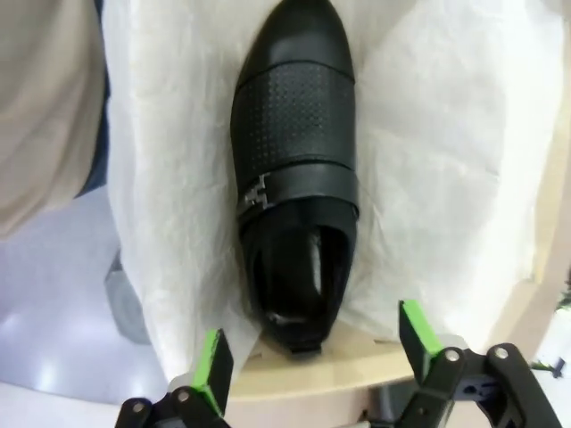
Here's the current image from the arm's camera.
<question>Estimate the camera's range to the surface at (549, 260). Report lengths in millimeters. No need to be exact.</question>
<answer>370 millimetres</answer>
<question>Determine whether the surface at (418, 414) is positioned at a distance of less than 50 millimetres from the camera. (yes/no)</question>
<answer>No</answer>
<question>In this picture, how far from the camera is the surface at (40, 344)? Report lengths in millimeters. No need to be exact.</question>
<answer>1336 millimetres</answer>
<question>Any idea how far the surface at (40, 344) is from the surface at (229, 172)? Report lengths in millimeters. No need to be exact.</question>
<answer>1876 millimetres</answer>
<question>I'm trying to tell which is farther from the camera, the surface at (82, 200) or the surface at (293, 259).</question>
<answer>The surface at (82, 200)</answer>
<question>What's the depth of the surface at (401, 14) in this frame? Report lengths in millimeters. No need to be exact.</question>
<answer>186 millimetres</answer>
